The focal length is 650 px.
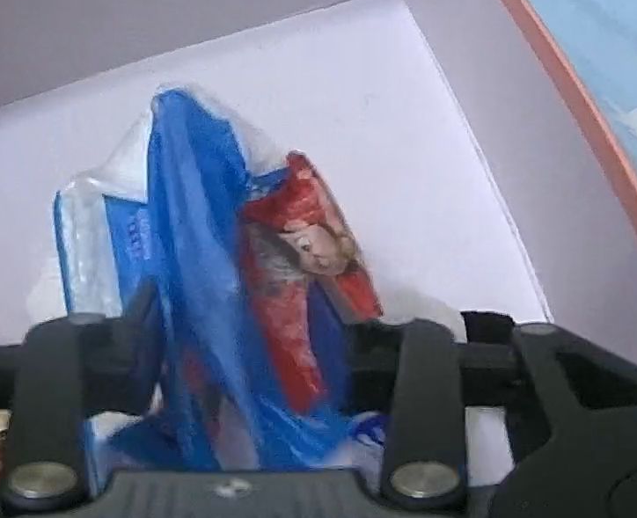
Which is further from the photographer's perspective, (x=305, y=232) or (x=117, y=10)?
(x=117, y=10)

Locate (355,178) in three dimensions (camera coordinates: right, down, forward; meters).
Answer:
(0.018, -0.039, 0.313)

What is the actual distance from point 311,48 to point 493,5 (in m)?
0.155

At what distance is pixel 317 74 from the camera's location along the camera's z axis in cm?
34.5

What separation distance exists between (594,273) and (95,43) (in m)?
0.296

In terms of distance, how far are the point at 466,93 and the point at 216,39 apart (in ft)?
0.523

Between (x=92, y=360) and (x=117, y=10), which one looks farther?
(x=117, y=10)

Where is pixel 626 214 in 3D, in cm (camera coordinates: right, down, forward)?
(8.5, -0.9, 16.6)

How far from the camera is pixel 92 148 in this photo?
1.137 ft

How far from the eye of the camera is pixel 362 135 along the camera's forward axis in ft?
1.060

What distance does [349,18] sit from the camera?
0.360 meters

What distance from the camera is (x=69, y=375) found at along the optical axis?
7.9cm

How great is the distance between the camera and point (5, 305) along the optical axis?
306 millimetres

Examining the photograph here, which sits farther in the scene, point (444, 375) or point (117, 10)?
point (117, 10)

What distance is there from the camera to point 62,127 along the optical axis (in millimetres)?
356

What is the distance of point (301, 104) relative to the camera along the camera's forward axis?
337 mm

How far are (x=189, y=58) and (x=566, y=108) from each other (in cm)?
24.6

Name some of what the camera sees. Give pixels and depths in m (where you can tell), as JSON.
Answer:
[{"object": "red printed packet", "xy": [305, 261]}, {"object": "blue plastic bag", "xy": [200, 226], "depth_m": 0.139}]
